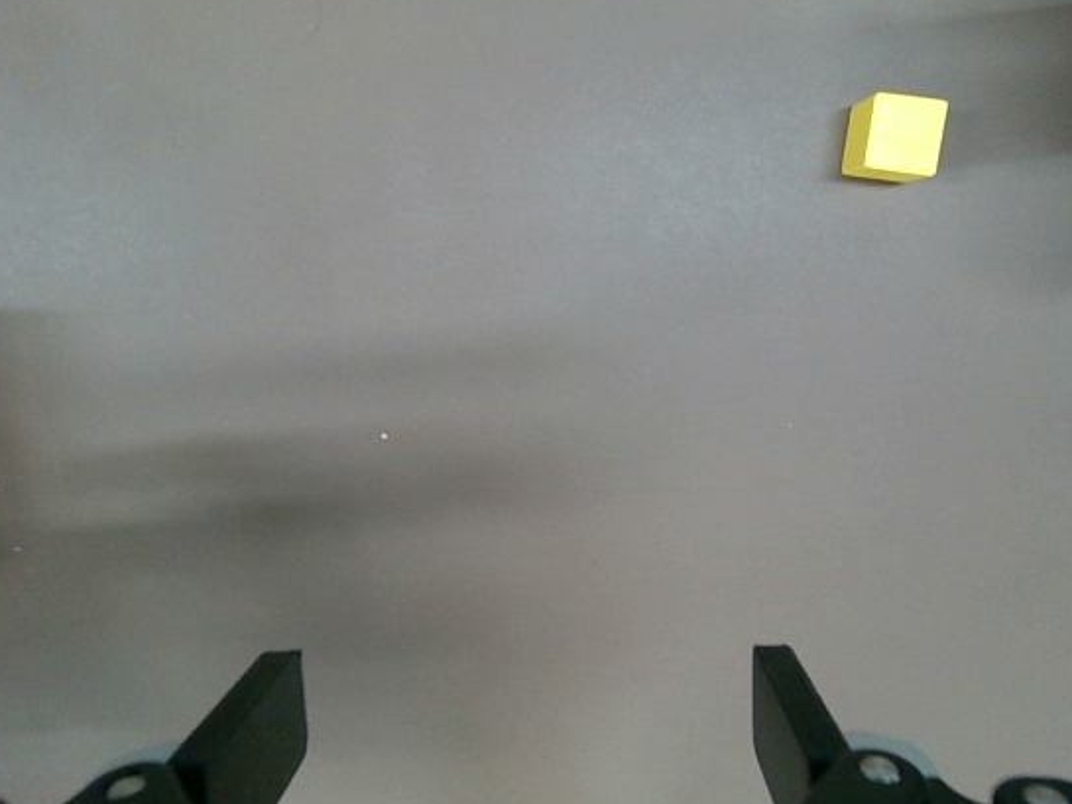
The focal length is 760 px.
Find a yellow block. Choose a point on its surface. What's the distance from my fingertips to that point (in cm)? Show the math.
Where the fingertips would meet: pixel (529, 661), depth ≈ 16.4 cm
Yellow block: pixel (893, 136), depth ≈ 50.4 cm
Forward = object depth − fingertip depth = 50.4 − 16.4 = 34.0 cm
Right of the fingertips ≈ 22.0 cm
Down from the fingertips ≈ -22.5 cm
Distance = √(forward² + right² + down²) = √(34.0² + 22.0² + (-22.5)²) = 46.3 cm
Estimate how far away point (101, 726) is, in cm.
64.2
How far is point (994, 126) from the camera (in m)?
0.55
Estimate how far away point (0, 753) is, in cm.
64.7
